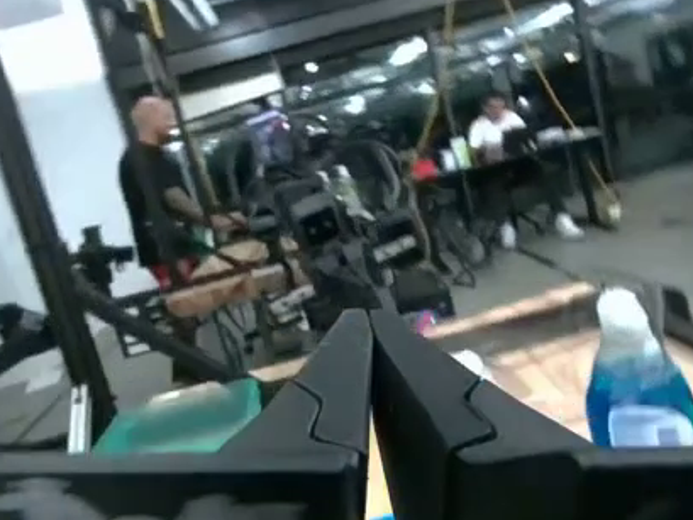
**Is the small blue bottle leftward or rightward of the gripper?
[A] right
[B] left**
A

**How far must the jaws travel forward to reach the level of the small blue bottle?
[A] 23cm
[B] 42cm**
A

